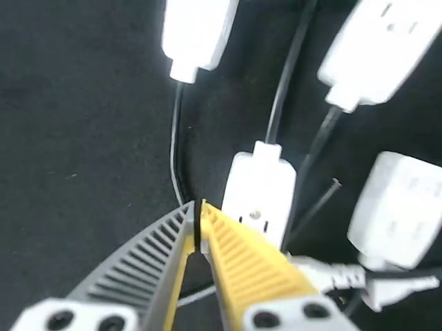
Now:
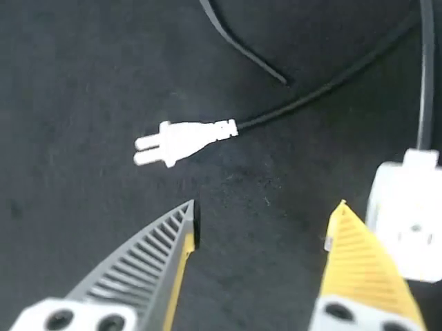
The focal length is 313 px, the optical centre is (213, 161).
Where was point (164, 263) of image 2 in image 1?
on the gripper
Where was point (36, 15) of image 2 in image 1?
out of view
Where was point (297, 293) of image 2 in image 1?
out of view
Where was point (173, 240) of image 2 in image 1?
on the gripper
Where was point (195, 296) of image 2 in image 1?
out of view
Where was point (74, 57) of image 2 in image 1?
out of view
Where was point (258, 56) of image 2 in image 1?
hidden
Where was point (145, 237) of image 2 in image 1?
on the gripper
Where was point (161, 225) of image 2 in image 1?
on the gripper
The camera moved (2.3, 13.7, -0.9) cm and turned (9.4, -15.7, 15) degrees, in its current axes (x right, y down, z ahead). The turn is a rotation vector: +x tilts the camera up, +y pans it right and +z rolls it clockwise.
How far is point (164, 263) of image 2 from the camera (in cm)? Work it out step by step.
Same point in image 1: it moves with the camera, so can't triangulate
Depth by eye: about 9.2 cm
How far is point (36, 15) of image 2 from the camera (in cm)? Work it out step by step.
Same point in image 1: out of view, so can't triangulate
Depth by eye: about 18.6 cm
